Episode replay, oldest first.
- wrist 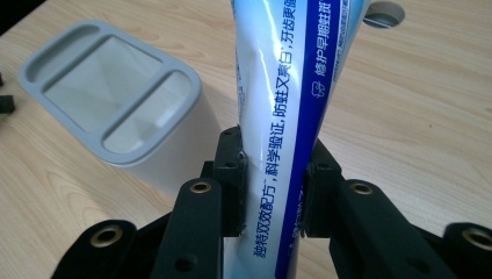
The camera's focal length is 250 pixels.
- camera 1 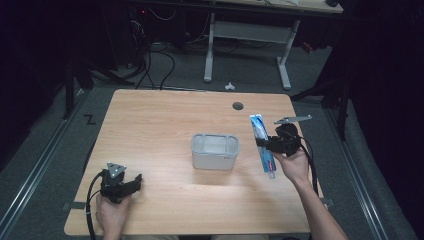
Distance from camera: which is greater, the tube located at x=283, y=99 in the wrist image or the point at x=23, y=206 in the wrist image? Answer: point at x=23, y=206 in the wrist image
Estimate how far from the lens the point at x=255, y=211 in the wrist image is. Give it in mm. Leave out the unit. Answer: 82
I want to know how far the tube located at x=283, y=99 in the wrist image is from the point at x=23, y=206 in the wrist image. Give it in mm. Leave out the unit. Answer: 329
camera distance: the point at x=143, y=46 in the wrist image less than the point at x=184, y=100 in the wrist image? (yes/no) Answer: No.
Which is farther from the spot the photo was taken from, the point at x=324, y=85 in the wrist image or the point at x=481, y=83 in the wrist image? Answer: point at x=481, y=83 in the wrist image
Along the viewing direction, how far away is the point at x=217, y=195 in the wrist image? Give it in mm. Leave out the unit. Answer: 69
